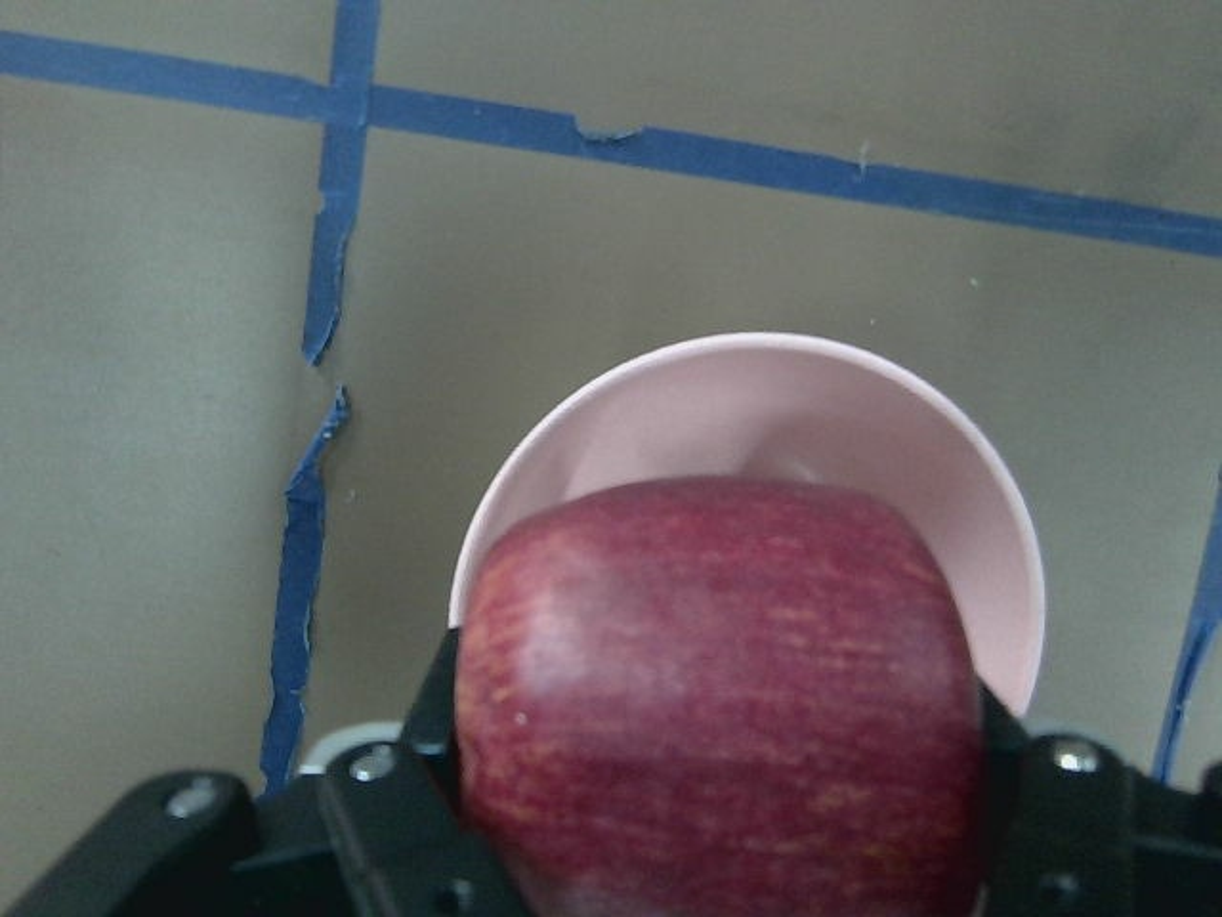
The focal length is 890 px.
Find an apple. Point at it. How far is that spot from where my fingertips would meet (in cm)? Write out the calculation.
Where the fingertips would meet: pixel (690, 672), depth: about 15.9 cm
Apple: pixel (718, 696), depth: about 11.6 cm
Forward = object depth - fingertip depth = 11.6 - 15.9 = -4.3 cm
Right of the fingertips: about 0.1 cm
Down from the fingertips: about -0.7 cm
Distance = sqrt(forward^2 + right^2 + down^2) = sqrt((-4.3)^2 + 0.1^2 + (-0.7)^2) = 4.4 cm
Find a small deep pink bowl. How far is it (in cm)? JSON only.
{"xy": [757, 402], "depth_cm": 21.5}
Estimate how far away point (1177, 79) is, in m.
0.226
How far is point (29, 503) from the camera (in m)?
0.225
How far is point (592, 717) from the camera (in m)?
0.116
